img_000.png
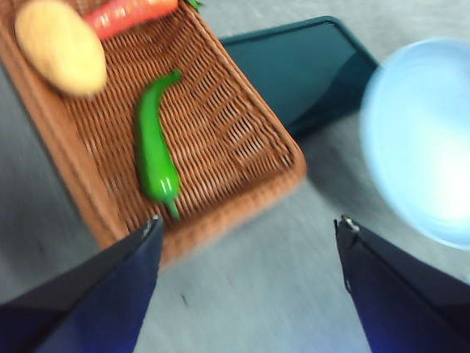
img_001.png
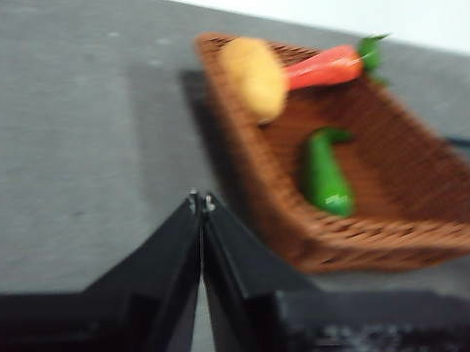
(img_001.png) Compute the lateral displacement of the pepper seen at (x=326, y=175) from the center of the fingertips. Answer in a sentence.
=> The left-right offset of the pepper seen at (x=326, y=175) with respect to the end effector is 9.3 cm to the right.
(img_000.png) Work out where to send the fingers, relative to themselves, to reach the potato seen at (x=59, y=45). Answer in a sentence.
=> My fingers reach the potato seen at (x=59, y=45) once I move 16.1 cm to the left, 4.5 cm up and 21.7 cm forward.
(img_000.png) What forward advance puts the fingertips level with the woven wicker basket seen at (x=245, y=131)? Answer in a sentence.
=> Moving straight along its axis, the tool tip reaches the level of the woven wicker basket seen at (x=245, y=131) after 25.6 cm.
